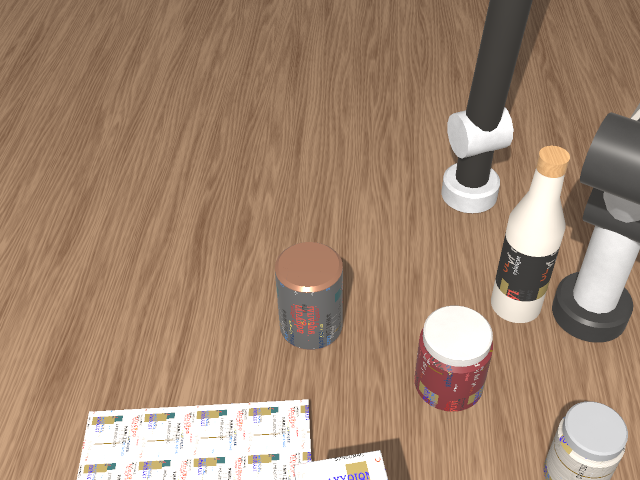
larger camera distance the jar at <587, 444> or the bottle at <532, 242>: The bottle.
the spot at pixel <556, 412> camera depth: 82 centimeters.
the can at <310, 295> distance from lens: 81 centimeters.
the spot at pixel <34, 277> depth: 97 centimeters.
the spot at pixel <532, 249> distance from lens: 81 centimeters.
